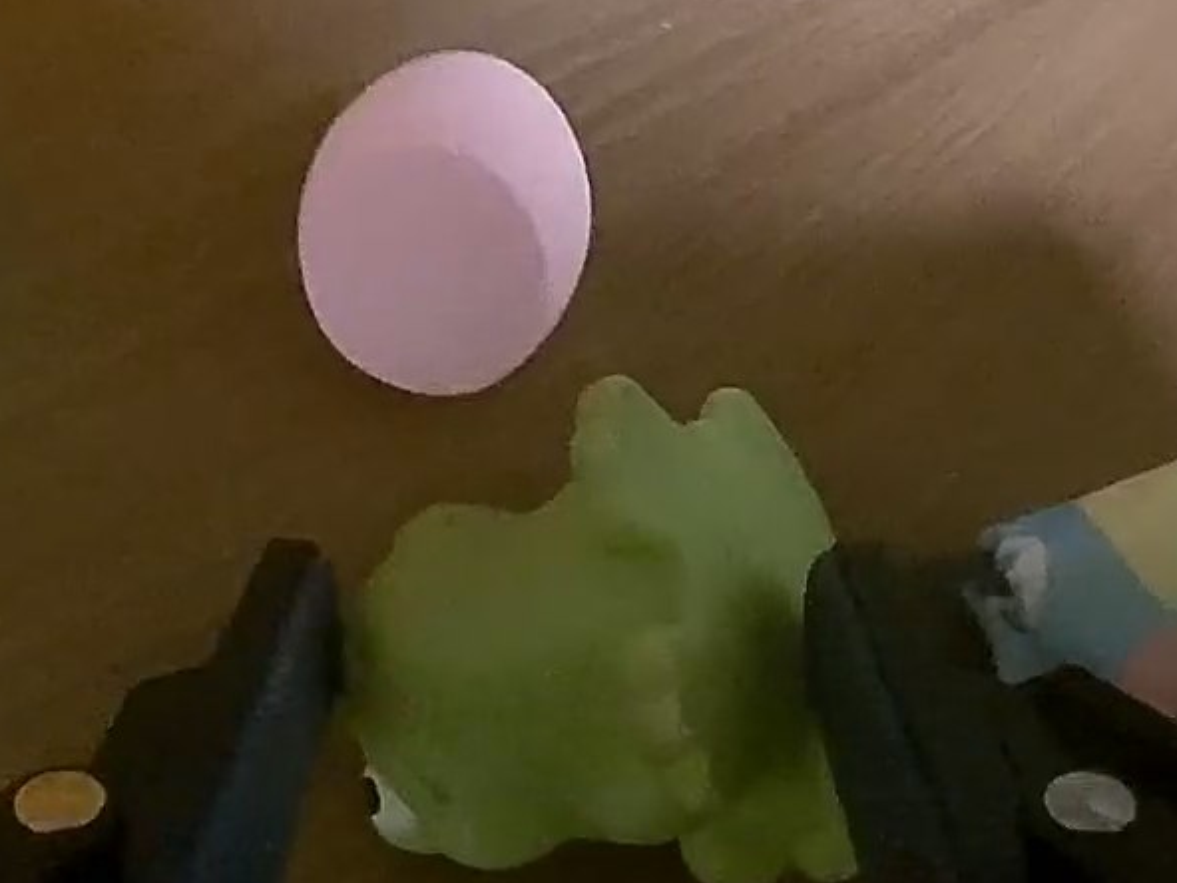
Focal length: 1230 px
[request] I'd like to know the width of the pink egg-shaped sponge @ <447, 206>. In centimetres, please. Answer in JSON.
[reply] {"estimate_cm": 3.5}
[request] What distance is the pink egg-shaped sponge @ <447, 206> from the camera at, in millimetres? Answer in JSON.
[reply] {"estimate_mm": 144}
